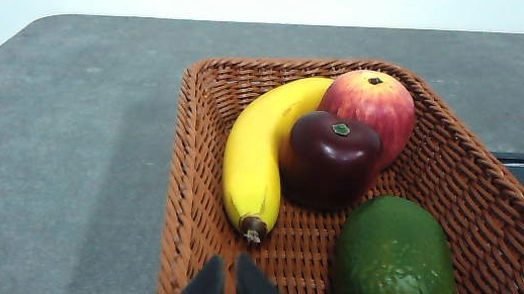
Please report the distance between the fingertips and the brown wicker basket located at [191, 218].

around 10.6 centimetres

Figure out whether the banana lies left or right of the hand.

right

Please estimate how far the banana lies ahead of the gripper tips along its pointing axis.

around 16.5 centimetres

How far forward of the tool tip is the dark red apple, along the tool axis?

around 15.0 centimetres

Is the avocado at a distance of less than 6.2 centimetres from the tips of the gripper fingers? Reply YES or NO.

NO

How much lateral travel brings the tool tip in line with the red-orange fruit?

9.5 centimetres right

Camera view: the dark red apple left or right of the gripper?

right

Report the distance the red-orange fruit lies ahead of the fingertips along the gripper's heading.

around 19.7 centimetres

